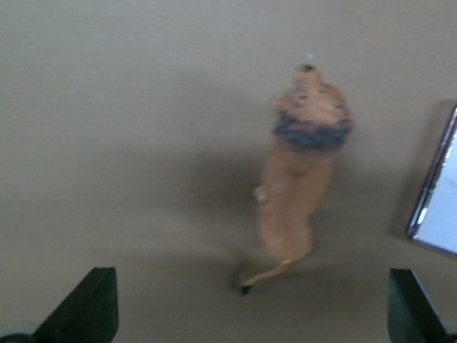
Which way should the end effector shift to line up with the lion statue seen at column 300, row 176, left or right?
right
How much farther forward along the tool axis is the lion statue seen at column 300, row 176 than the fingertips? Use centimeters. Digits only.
4.4
